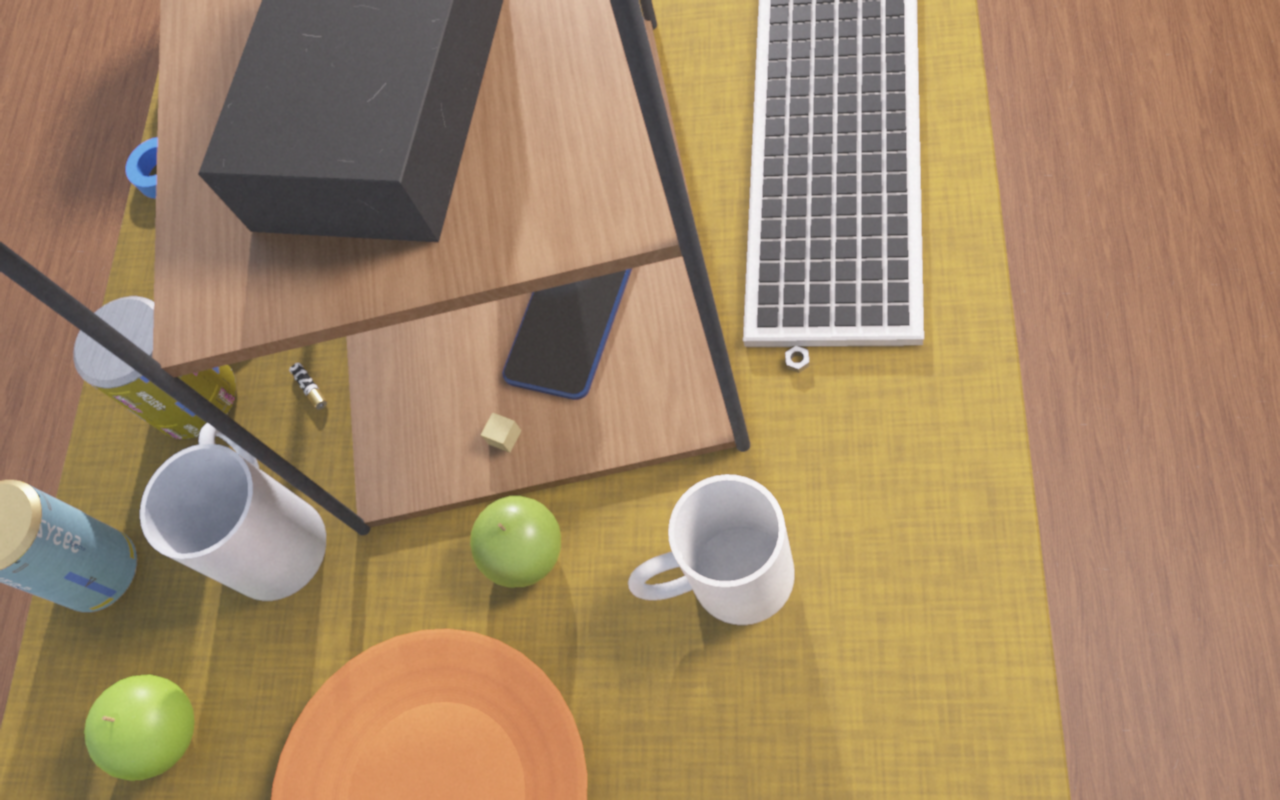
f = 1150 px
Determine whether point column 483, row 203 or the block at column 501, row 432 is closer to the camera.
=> point column 483, row 203
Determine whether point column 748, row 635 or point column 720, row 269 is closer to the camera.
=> point column 748, row 635
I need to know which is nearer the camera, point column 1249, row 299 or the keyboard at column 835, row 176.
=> the keyboard at column 835, row 176
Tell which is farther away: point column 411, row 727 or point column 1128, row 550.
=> point column 1128, row 550
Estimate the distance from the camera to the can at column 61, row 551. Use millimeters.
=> roughly 798 mm
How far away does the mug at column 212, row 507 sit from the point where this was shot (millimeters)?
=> roughly 842 mm
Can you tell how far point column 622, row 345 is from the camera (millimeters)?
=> roughly 871 mm
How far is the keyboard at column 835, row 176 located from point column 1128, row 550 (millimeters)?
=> roughly 1032 mm
